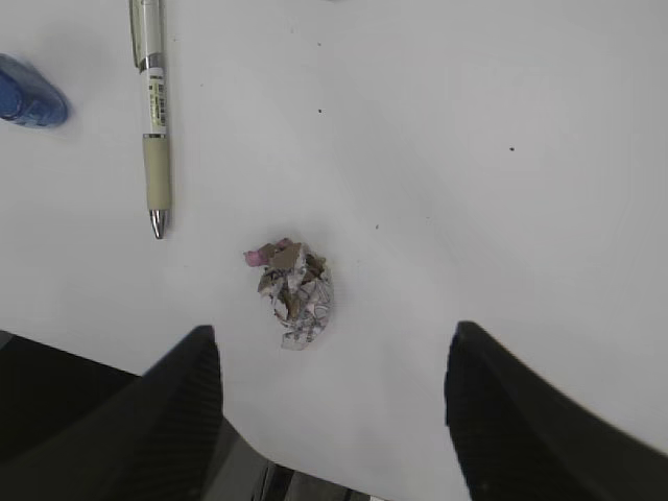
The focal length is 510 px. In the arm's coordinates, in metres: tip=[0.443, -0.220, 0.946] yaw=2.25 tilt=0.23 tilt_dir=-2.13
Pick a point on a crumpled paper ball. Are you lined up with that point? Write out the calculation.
Crumpled paper ball: pixel (295, 292)
Where the gripper would land: (348, 218)
Error right in the picture ≈ -0.027 m
Error up in the picture ≈ -0.036 m
Picture right, in the arm's axes = (cos(yaw), sin(yaw)) = (cos(2.25), sin(2.25)) = (-0.628, 0.778)
Picture up, in the arm's axes = (-sin(yaw), cos(yaw)) = (-0.778, -0.628)
Move = error right × picture right + error up × picture up = -0.027 × (-0.628, 0.778) + (-0.036) × (-0.778, -0.628) = (0.045, 0.002) m
New position = tip + move = (0.443, -0.220) + (0.045, 0.002) = (0.488, -0.218) m
Length of the move = √(0.045² + 0.002²) = 0.045 m
Lined up (within 0.02 m)? 0.045 ≥ 0.02, so no
